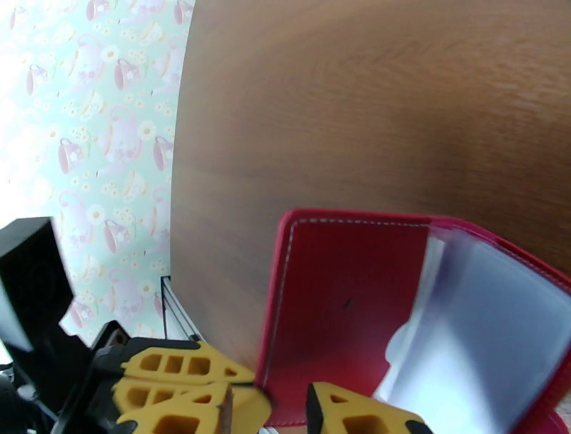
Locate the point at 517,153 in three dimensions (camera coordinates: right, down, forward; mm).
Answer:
(94, -33, 86)

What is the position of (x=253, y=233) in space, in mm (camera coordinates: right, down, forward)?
(-24, -2, 263)

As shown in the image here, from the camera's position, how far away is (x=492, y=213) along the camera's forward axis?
9.9cm

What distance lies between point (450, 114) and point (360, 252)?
0.080 metres

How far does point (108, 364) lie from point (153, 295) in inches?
22.04

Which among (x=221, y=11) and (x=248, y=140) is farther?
(x=221, y=11)

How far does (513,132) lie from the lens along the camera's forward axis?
3.37 inches

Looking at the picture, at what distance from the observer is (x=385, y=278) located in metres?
0.099

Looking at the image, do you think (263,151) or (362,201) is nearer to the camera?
(362,201)

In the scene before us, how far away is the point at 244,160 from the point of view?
27.1 cm

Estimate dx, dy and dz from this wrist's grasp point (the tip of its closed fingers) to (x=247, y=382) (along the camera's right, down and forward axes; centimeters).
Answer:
(-1.5, 0.7, 1.4)

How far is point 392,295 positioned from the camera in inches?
4.03

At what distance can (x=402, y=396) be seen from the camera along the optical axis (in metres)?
0.136

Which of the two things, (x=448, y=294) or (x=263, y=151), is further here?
(x=263, y=151)

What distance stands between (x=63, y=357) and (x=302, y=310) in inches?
4.37

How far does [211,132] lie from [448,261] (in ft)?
0.982

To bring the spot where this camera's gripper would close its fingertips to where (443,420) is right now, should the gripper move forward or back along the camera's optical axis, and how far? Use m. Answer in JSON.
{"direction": "forward", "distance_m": 0.022}

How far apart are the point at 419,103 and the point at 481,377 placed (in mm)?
131

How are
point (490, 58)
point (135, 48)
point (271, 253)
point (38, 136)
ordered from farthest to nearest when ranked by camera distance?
point (135, 48)
point (38, 136)
point (271, 253)
point (490, 58)

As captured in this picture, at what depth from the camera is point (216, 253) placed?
0.335 m

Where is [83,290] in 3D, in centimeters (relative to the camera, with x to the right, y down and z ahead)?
(-42.3, 11.6, 52.8)

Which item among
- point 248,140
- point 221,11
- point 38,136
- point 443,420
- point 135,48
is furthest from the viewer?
point 135,48

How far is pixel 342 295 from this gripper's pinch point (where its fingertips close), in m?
0.035

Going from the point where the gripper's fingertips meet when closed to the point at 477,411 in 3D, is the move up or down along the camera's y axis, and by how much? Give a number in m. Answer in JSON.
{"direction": "down", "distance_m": 0.033}

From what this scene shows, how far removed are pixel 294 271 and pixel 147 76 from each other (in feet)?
1.884

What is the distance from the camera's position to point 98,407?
0.089 meters

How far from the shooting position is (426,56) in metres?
0.113
